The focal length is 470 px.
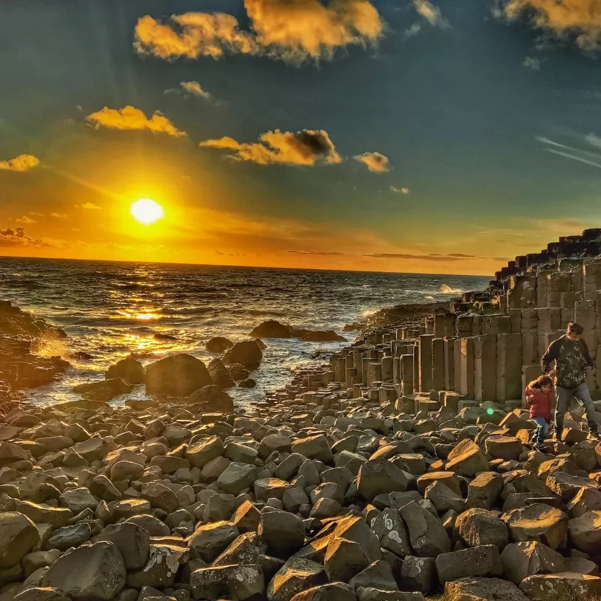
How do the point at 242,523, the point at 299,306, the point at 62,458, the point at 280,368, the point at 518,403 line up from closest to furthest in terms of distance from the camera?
the point at 242,523 → the point at 62,458 → the point at 518,403 → the point at 280,368 → the point at 299,306

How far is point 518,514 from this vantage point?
11.2ft

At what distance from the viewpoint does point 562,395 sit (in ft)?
17.8

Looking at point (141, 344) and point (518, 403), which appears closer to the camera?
point (518, 403)

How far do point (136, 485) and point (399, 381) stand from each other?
5826mm

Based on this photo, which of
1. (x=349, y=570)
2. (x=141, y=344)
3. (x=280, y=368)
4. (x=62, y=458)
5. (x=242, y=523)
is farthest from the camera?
(x=141, y=344)

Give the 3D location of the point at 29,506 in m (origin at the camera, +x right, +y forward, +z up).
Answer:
(-2.20, 3.86, -1.67)

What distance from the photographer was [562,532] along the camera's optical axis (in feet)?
10.5

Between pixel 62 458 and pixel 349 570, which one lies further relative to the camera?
pixel 62 458

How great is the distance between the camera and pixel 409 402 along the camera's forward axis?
767cm

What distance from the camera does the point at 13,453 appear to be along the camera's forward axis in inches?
214

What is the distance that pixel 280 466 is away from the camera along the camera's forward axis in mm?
4742

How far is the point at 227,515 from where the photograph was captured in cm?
404

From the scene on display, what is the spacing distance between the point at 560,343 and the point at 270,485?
380 centimetres

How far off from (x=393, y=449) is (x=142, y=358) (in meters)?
16.8

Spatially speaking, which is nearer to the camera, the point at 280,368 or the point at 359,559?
the point at 359,559

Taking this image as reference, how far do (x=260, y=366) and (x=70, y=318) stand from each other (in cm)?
2360

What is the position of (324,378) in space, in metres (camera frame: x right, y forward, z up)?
(0.67, 13.15, -2.15)

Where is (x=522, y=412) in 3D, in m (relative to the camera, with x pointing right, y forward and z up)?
(2.81, 6.02, -1.42)

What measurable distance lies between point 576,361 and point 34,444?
21.9 feet

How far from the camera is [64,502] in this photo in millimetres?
4090

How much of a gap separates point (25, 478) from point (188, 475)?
1541 mm

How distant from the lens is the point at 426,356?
8297 mm
